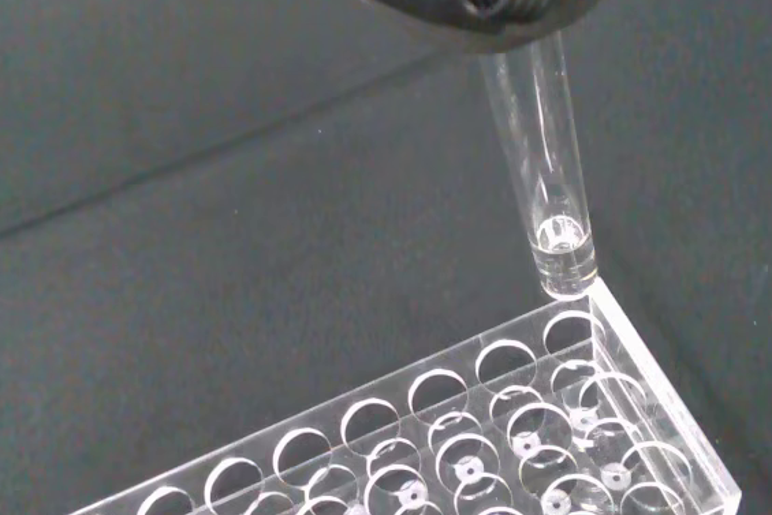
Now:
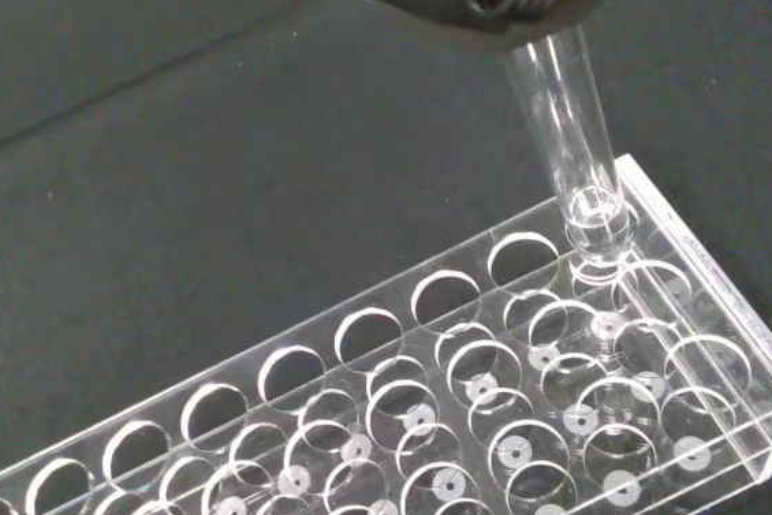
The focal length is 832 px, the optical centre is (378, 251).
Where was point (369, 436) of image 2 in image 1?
[366, 512]
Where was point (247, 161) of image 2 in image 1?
[270, 247]
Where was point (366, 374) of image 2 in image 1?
[366, 457]
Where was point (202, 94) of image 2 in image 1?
[233, 182]
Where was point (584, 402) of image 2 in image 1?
[558, 488]
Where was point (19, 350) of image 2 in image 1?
[56, 409]
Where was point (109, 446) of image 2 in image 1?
[142, 507]
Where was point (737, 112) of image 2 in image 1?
[706, 231]
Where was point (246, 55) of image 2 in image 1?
[274, 149]
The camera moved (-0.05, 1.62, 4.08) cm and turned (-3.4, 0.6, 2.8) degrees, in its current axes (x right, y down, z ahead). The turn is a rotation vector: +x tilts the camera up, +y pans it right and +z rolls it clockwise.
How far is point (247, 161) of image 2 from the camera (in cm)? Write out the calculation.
Same point in image 1: (270, 247)
Lens distortion: small
Without the rotation = (270, 247) rotated by (3.4, -0.6, -2.8) degrees = (260, 203)
Shift in y = 203 - 161 = 42 px
Pixels from centre = 203 - 251 = -48 px
Depth = (focal length * move down - pixels from centre * move ahead) / shift = (832 * 1.62 - (-48) * 4.08) / 42 = (1347.84 - (-195.84)) / 42 = 1543.68 / 42 = 36.8 cm
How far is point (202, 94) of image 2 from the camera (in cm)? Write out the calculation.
Same point in image 1: (233, 182)
Lens distortion: small
Without the rotation = (233, 182) rotated by (3.4, -0.6, -2.8) degrees = (219, 139)
Shift in y = 139 - 94 = 45 px
Pixels from centre = 139 - 251 = -112 px
Depth = (focal length * move down - pixels from centre * move ahead) / shift = (832 * 1.62 - (-112) * 4.08) / 45 = (1347.84 - (-456.96)) / 45 = 1804.8 / 45 = 40.1 cm
